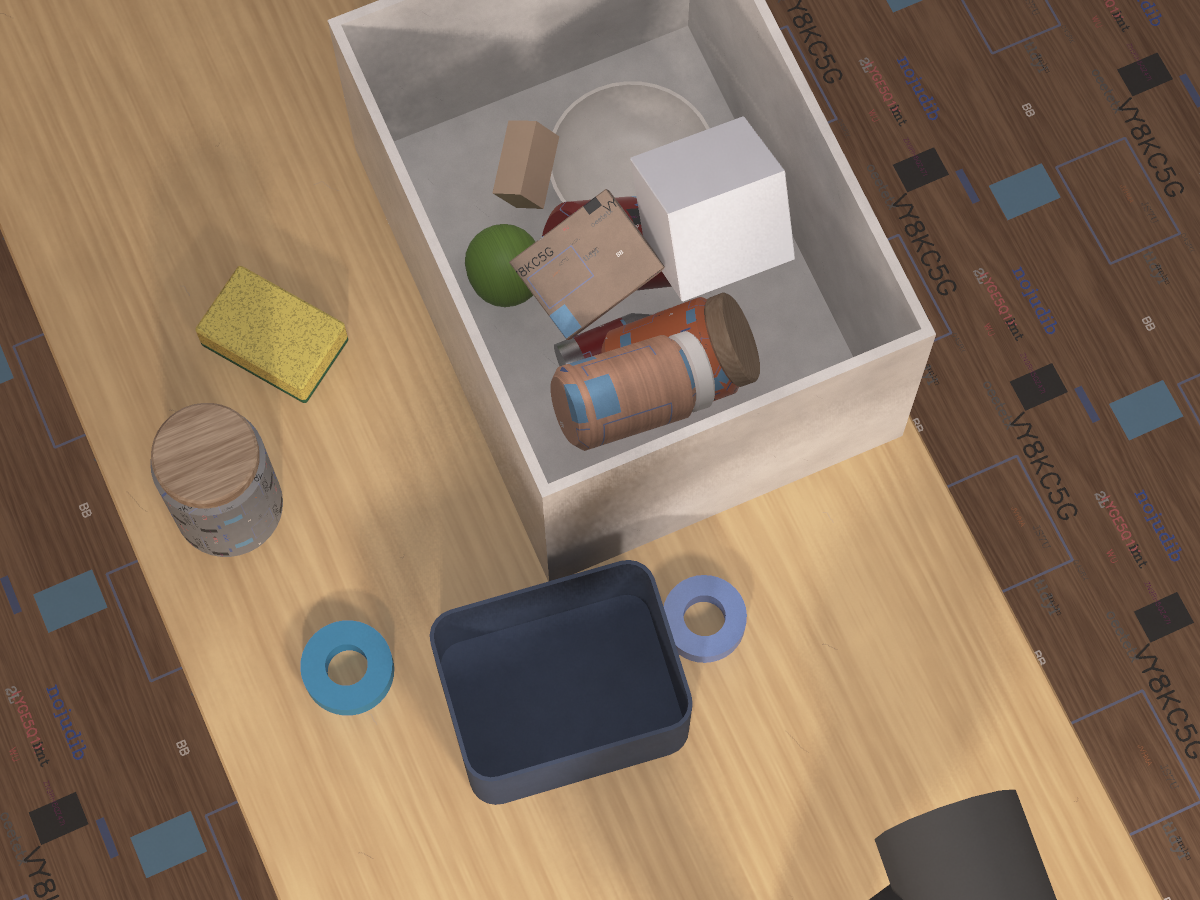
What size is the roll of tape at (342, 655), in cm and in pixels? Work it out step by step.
Real size ~ 7.2 cm
Endpoints: (332, 623), (362, 712)
Size in pixels = sqrt((362 - 332)**2 + (712 - 623)**2) = 94 px
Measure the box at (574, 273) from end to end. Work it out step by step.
Real size ~ 8.9 cm
Endpoints: (538, 301), (636, 227)
Size in pixels = sqrt((636 - 538)**2 + (301 - 227)**2) = 123 px
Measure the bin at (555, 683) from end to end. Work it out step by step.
Real size ~ 18.2 cm
Endpoints: (450, 714), (676, 649)
Size in pixels = sqrt((676 - 450)**2 + (714 - 649)**2) = 235 px
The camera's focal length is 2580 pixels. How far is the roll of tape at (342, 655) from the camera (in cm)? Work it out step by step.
Depth = focal length * real size / size in pixels = 2580 * 7.2 / 94 = 197.6 cm
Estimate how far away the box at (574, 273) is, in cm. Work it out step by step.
Depth = focal length * real size / size in pixels = 2580 * 8.9 / 123 = 186.7 cm
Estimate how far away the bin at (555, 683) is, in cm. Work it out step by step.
Depth = focal length * real size / size in pixels = 2580 * 18.2 / 235 = 199.8 cm
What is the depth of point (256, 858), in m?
2.85
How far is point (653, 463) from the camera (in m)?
1.81
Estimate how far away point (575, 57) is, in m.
2.10
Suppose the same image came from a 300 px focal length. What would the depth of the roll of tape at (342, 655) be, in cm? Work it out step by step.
Depth = focal length * real size / size in pixels = 300 * 7.2 / 94 = 23.0 cm
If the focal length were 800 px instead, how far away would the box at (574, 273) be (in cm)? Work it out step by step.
Depth = focal length * real size / size in pixels = 800 * 8.9 / 123 = 57.9 cm
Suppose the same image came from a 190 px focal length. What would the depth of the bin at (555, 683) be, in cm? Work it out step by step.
Depth = focal length * real size / size in pixels = 190 * 18.2 / 235 = 14.7 cm
